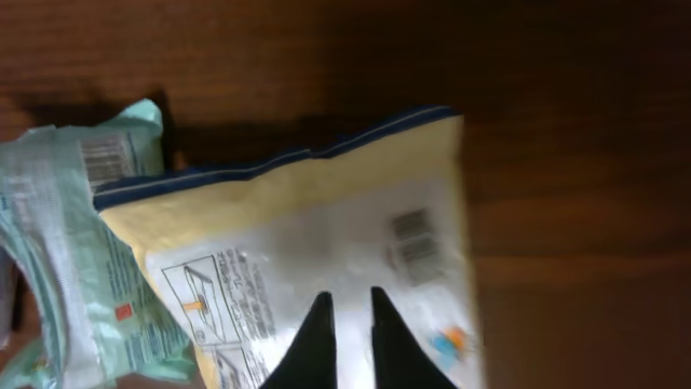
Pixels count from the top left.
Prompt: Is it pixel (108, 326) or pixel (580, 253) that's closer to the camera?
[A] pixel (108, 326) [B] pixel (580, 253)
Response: A

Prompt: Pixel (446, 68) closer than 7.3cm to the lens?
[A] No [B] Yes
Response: A

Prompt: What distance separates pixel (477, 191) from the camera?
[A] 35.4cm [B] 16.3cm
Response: B

